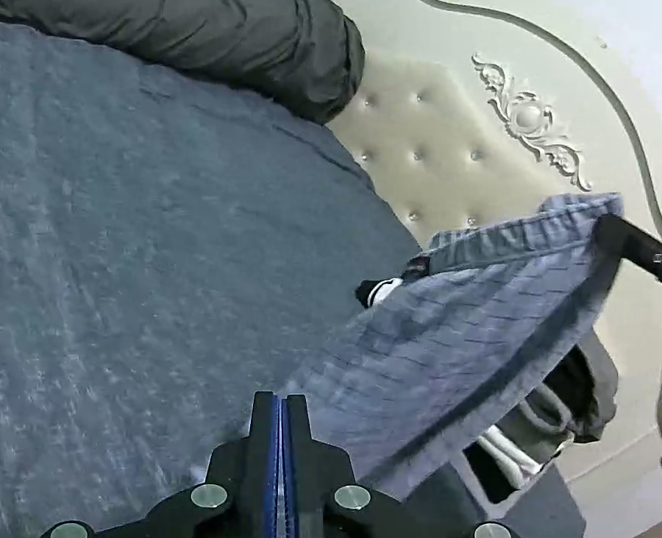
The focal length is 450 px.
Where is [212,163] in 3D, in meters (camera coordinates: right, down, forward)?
(-0.183, -0.165, 0.677)

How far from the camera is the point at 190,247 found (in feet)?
1.681

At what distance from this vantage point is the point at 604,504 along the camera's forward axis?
2.575 ft

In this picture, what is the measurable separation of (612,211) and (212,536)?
0.766 ft

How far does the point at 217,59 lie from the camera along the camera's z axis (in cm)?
82.9

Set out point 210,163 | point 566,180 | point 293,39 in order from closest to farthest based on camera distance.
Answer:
point 210,163 < point 566,180 < point 293,39

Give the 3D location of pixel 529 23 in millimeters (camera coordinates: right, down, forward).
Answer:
(450, -532, 820)

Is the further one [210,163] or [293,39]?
[293,39]

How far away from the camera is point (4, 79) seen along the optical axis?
0.445 meters

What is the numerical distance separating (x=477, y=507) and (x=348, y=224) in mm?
541

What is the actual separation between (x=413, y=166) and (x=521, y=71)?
13.14 inches

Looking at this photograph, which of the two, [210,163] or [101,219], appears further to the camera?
[210,163]

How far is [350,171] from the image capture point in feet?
3.307

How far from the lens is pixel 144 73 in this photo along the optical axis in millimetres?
710

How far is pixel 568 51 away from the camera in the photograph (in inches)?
30.67

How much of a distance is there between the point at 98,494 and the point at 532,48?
1.046 meters

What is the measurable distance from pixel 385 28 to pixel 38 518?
3.862ft

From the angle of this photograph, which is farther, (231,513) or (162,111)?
(162,111)

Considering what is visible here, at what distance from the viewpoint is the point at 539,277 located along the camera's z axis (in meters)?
0.202

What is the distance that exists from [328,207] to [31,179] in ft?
1.789

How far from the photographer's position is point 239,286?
1.727ft

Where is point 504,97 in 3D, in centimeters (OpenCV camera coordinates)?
(37.9, -36.5, 87.4)

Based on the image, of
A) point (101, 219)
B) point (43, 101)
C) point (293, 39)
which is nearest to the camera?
point (101, 219)
